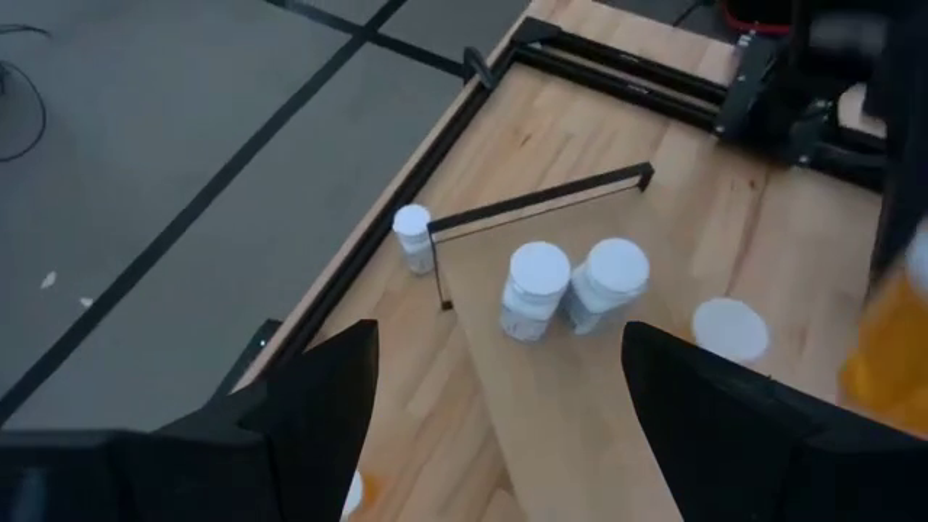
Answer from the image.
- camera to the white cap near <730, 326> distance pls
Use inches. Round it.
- Around 12 in.
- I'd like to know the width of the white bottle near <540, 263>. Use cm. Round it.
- About 4 cm across.
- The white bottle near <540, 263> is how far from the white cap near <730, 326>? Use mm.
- ~128 mm
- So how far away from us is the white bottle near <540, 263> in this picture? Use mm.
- Roughly 306 mm.
